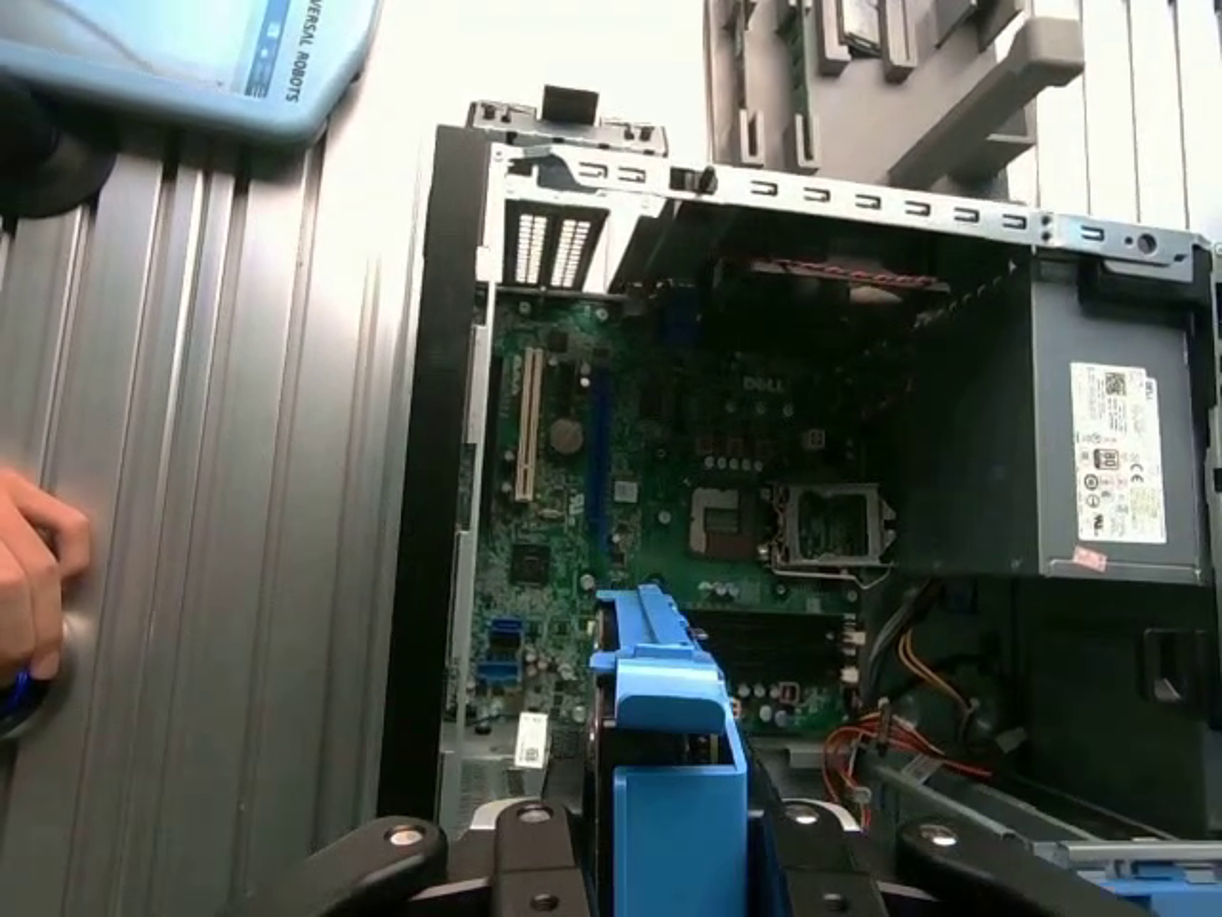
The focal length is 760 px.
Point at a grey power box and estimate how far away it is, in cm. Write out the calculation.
Pixel: (1045, 430)
Edge pixels: (1049, 260), (1049, 575)
Apparent size = 575 − 260 = 315 px
Real size ≈ 13.8 cm
Distance = focal length × real size / apparent size = 760 × 13.8 / 315 = 33.3 cm
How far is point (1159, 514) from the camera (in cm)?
32.3
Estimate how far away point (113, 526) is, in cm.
40.8
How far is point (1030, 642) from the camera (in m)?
0.45
